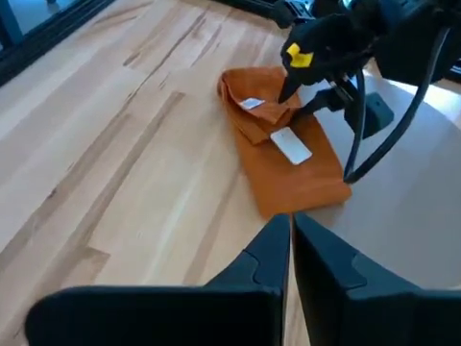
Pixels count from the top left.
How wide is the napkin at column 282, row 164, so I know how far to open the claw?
~11.8 cm
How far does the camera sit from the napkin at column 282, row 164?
~38.0 cm
